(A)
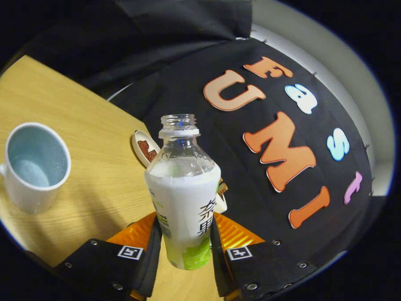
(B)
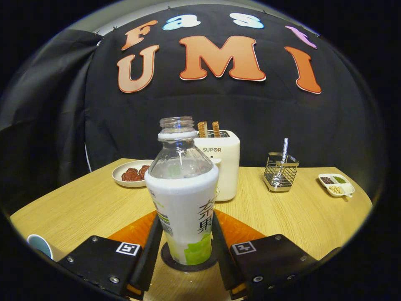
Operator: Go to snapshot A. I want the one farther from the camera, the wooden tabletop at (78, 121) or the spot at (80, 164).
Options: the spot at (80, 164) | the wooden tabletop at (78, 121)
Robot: the wooden tabletop at (78, 121)
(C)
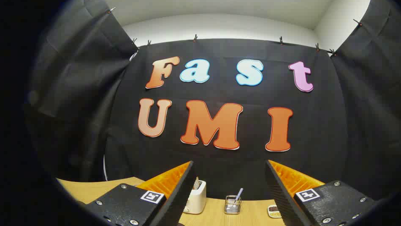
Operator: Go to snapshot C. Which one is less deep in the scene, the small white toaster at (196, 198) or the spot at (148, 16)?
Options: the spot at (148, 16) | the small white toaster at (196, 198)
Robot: the small white toaster at (196, 198)
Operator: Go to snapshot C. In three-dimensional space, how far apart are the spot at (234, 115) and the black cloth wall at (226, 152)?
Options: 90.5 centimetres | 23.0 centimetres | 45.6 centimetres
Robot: 23.0 centimetres
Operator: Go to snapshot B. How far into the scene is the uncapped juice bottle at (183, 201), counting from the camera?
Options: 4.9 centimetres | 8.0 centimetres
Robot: 8.0 centimetres
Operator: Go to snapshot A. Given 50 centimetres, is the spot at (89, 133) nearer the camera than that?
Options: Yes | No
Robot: Yes
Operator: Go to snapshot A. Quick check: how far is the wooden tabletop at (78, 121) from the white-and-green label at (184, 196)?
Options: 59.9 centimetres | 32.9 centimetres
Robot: 32.9 centimetres
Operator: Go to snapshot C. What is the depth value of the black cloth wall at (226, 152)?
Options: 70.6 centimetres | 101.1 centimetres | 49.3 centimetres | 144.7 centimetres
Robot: 70.6 centimetres
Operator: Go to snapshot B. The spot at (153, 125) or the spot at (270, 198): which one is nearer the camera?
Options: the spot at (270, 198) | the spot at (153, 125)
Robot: the spot at (270, 198)
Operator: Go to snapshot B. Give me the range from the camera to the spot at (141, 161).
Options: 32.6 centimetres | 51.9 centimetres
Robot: 51.9 centimetres
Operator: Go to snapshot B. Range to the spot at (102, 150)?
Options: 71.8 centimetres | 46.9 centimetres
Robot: 71.8 centimetres
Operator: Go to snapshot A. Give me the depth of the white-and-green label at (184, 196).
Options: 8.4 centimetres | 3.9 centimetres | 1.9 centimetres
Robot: 8.4 centimetres
